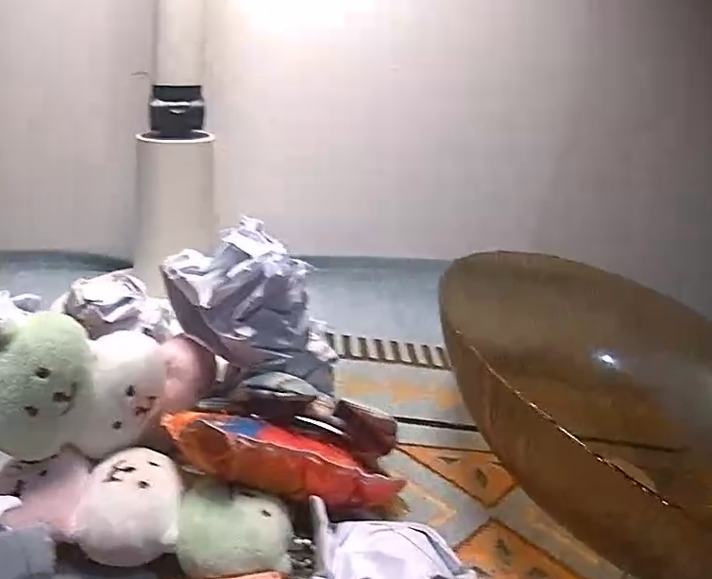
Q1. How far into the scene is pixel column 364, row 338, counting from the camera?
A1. About 377 millimeters

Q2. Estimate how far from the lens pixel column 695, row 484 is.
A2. About 303 millimeters

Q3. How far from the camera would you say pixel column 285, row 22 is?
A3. About 373 millimeters

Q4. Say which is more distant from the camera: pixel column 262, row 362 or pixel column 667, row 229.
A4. Pixel column 667, row 229

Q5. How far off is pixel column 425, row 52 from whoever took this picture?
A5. About 392 millimeters

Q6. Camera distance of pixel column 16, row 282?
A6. About 378 millimeters

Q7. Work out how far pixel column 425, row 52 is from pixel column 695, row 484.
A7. About 324 millimeters

